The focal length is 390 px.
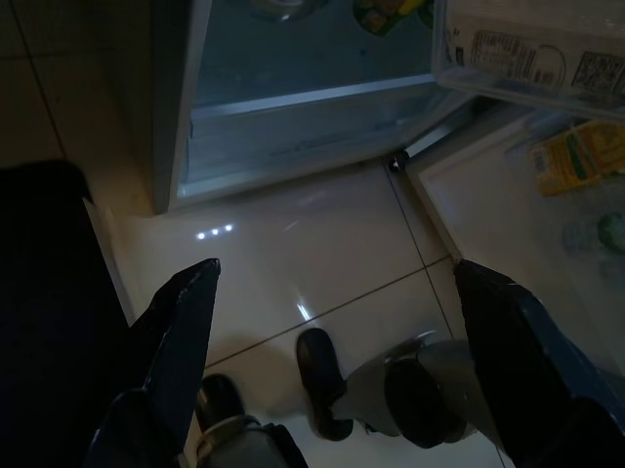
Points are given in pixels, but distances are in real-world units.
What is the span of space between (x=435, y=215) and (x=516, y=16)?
0.58 metres

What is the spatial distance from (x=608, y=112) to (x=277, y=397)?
583 millimetres

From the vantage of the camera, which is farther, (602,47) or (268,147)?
(268,147)

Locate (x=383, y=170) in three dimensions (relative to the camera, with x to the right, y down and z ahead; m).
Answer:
(0.144, -0.135, 0.812)

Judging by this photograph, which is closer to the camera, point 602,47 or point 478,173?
point 602,47

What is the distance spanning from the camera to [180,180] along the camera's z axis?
0.54m

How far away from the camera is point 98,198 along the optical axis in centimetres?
59.2

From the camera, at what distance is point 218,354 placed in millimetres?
614

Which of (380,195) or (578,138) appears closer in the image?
(578,138)

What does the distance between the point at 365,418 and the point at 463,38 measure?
434mm

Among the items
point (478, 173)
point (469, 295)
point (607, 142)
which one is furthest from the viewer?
point (478, 173)

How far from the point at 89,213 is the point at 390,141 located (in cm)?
53.1

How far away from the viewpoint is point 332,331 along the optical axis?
0.69 metres

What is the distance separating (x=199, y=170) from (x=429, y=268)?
1.637 ft

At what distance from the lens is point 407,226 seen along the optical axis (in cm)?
80.2

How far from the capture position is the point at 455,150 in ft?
2.15

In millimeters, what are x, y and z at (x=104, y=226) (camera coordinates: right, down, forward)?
(-319, -13, 588)

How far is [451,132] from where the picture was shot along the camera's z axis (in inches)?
26.28

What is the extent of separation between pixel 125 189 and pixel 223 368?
32.3 cm

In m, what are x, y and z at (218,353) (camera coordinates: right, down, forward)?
(-0.152, 0.188, 0.614)

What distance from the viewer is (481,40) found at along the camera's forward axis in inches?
8.66

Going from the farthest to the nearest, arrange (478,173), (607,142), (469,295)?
(478,173) > (607,142) > (469,295)

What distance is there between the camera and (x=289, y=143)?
0.58 metres
